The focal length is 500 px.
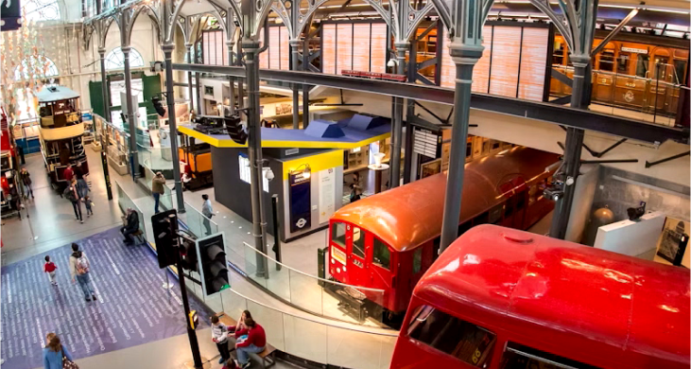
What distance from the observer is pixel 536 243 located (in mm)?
7242

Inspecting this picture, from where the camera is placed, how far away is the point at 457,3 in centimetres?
748

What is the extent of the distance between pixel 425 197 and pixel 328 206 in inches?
209

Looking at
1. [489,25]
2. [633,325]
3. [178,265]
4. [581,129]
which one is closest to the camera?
[633,325]

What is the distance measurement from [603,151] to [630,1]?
3498mm

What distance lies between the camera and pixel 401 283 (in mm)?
10500

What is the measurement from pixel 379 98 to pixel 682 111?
1119 cm

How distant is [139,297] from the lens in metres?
12.5

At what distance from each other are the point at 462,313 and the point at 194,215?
32.9ft

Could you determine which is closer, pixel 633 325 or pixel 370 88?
pixel 633 325

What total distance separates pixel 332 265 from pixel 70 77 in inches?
1076

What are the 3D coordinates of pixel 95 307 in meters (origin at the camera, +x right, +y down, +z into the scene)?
(-6.06, 2.96, 12.11)

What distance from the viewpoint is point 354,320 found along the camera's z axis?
1073 cm

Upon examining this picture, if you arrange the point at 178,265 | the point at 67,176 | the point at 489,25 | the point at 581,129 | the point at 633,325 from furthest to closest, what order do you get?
the point at 67,176, the point at 489,25, the point at 581,129, the point at 178,265, the point at 633,325

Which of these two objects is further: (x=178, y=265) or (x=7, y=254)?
(x=7, y=254)

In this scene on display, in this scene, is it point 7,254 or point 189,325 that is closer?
point 189,325

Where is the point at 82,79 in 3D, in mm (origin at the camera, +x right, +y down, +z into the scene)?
(-16960, -6741, 32312)

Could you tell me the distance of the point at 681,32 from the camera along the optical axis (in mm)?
14000

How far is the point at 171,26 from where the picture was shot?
16484mm

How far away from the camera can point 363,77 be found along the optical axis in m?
16.3

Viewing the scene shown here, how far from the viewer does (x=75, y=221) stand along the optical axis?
17.3 metres

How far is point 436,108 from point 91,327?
11940 mm

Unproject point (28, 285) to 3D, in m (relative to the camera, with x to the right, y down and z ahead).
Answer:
(-8.37, 2.66, 13.23)
